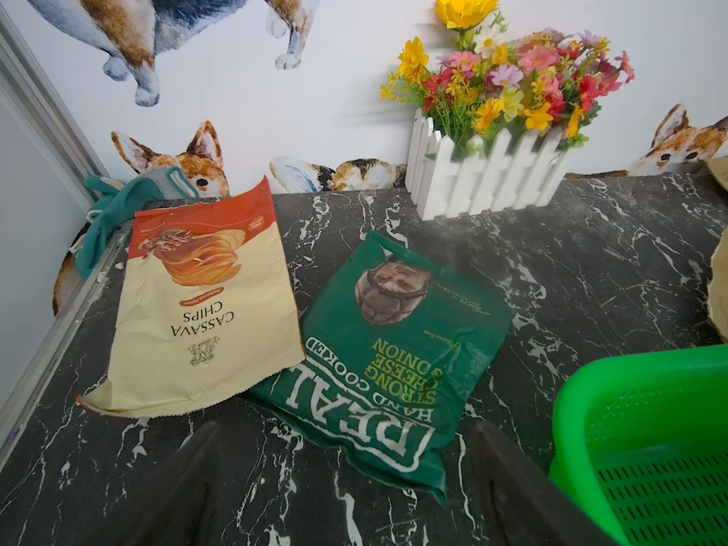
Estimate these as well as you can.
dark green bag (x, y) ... (x=386, y=349)
